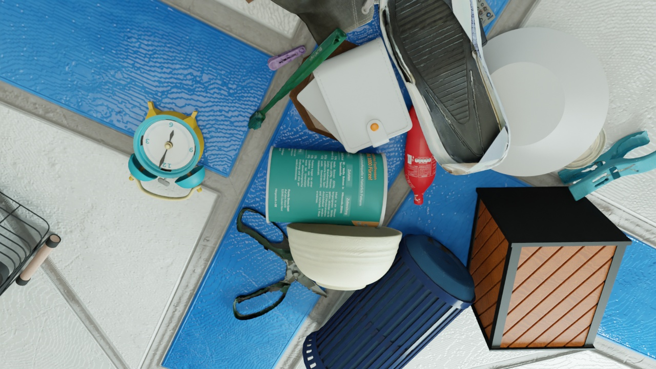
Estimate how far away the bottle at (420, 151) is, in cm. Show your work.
Opposite edges: (414, 109), (414, 203)
Physical size ≈ 12.4 cm
Size in the image = 203 - 109 = 94 px
Focal length ≈ 470 px
Distance = focal length × physical size / size in the image = 470 × 12.4 / 94 = 62.0 cm
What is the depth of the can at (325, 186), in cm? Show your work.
Opposite edges: (266, 183), (387, 190)
Physical size ≈ 15.6 cm
Size in the image = √((387 - 266)² + (190 - 183)²) = 121 px
Distance = focal length × physical size / size in the image = 470 × 15.6 / 121 = 60.6 cm
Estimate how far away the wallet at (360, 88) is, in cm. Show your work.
Opposite edges: (300, 103), (391, 64)
Physical size ≈ 11.9 cm
Size in the image = √((391 - 300)² + (103 - 64)²) = 99 px
Distance = focal length × physical size / size in the image = 470 × 11.9 / 99 = 56.5 cm
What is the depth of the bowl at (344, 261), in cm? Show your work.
Opposite edges: (286, 232), (401, 239)
Physical size ≈ 15.1 cm
Size in the image = √((401 - 286)² + (239 - 232)²) = 115 px
Distance = focal length × physical size / size in the image = 470 × 15.1 / 115 = 61.7 cm
